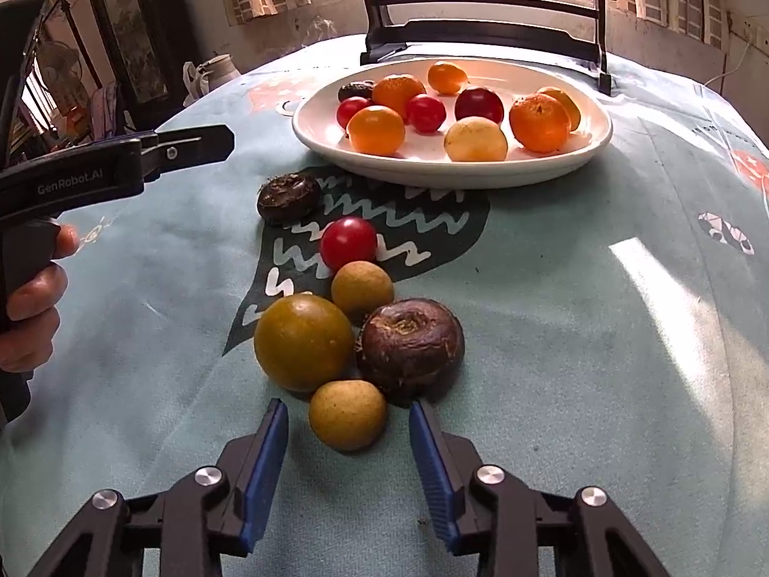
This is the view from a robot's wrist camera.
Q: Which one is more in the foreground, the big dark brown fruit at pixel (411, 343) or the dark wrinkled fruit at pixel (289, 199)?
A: The big dark brown fruit
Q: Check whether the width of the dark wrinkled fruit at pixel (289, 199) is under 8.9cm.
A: Yep
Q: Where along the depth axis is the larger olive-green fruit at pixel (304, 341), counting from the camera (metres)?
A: 0.13m
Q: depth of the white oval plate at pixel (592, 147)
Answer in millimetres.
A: 157mm
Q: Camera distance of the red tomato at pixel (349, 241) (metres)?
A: 0.17m
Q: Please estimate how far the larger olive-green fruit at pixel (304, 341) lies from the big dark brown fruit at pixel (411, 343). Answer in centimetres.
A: 4cm
